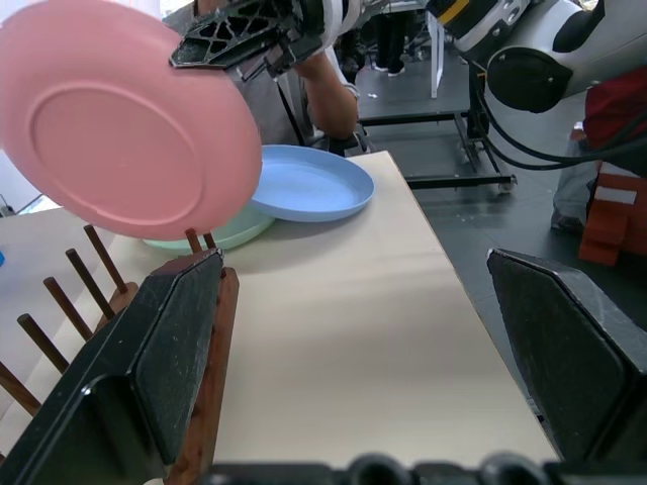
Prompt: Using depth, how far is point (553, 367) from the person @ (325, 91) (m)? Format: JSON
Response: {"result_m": 0.841}

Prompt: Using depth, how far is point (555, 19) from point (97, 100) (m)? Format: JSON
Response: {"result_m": 0.303}

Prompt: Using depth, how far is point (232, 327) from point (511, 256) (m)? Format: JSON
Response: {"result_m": 0.298}

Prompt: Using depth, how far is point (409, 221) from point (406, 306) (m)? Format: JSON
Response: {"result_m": 0.140}

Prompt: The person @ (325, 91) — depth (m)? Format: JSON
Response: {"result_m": 0.840}

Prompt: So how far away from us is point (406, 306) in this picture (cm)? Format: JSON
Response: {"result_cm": 35.6}

